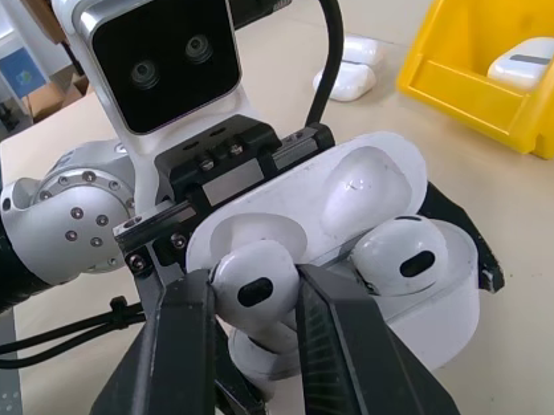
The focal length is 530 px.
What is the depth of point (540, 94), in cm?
26.6
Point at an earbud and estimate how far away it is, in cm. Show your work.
Pixel: (400, 256)
Edge pixels: (384, 223), (418, 290)
Size in pixels = √((418 - 384)² + (290 - 223)²) = 75 px
Real size ≈ 1.7 cm
Distance from the camera = focal length × real size / size in pixels = 530 × 1.7 / 75 = 12.0 cm
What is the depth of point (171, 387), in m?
0.064
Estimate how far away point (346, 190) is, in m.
0.119
